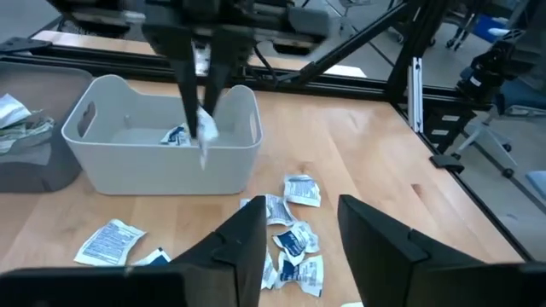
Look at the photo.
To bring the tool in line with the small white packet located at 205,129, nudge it left.
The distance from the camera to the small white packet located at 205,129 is 20.0 centimetres.
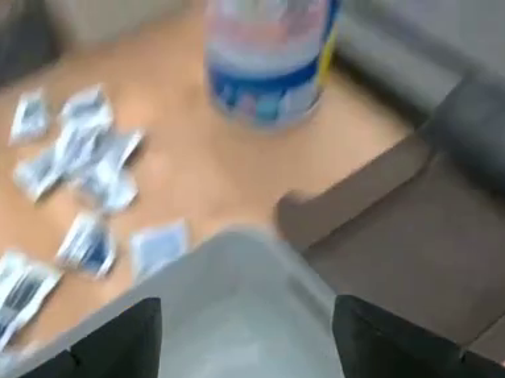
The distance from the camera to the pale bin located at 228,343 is 29.5 centimetres.
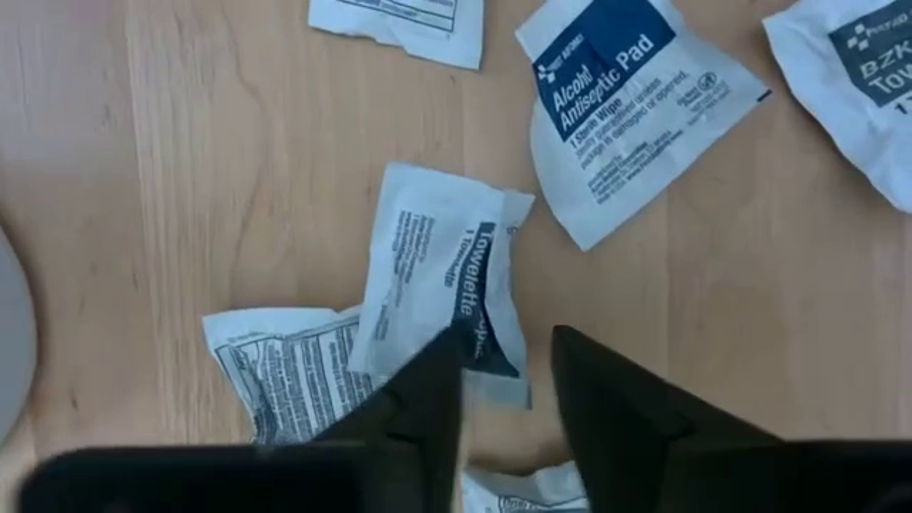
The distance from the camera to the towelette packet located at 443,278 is 11.2 centimetres.
